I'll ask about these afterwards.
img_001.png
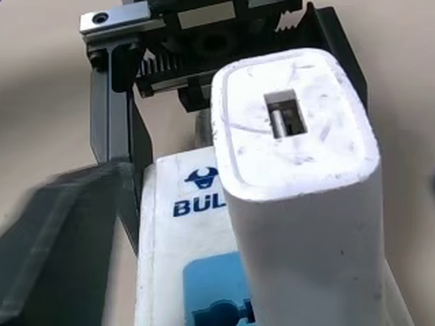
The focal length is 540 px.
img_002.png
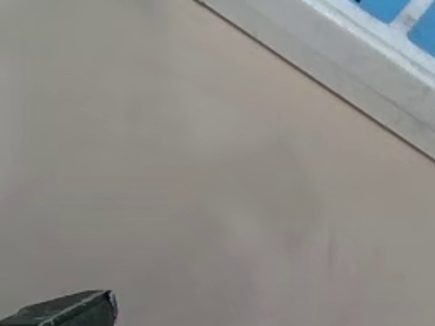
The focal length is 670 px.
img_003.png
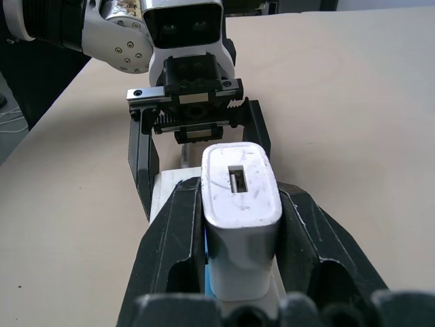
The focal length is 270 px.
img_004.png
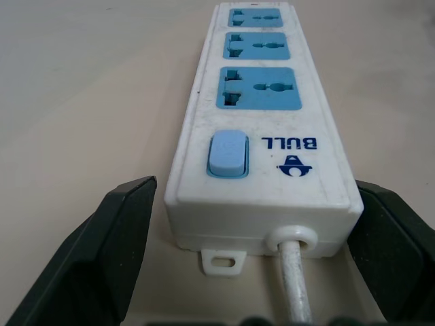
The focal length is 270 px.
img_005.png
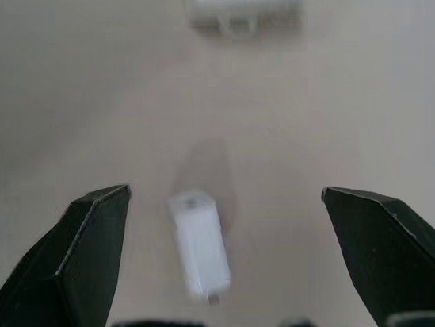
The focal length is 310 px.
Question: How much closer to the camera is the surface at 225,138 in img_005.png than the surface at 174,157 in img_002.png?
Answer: 1.9in

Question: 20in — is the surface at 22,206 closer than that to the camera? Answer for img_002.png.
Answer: yep

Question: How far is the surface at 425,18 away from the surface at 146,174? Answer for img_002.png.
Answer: ~4.9in

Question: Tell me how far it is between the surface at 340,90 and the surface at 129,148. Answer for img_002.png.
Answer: ~3.6in

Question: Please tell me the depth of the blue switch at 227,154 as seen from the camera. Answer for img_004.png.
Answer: ~3.2in

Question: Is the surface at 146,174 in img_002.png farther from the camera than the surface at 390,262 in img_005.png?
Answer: yep

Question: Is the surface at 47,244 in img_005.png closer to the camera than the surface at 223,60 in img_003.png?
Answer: yep

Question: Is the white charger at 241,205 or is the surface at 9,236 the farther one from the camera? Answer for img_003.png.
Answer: the surface at 9,236

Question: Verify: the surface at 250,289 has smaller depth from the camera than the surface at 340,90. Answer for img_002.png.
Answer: yep

